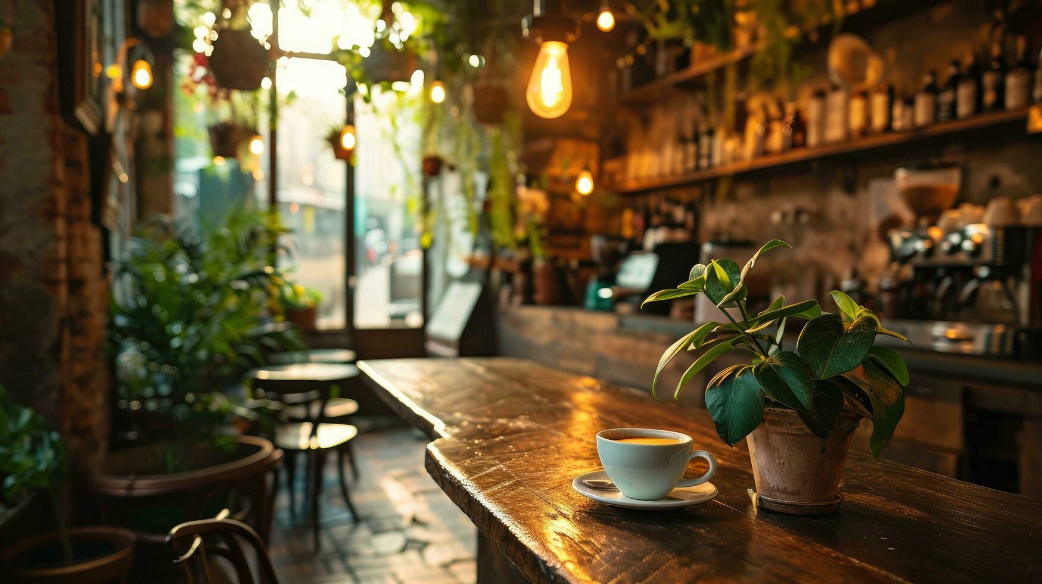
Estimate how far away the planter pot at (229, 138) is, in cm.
420.7
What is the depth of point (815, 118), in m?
3.910
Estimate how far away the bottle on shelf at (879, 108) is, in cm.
359.2
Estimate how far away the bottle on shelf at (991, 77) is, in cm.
313.5
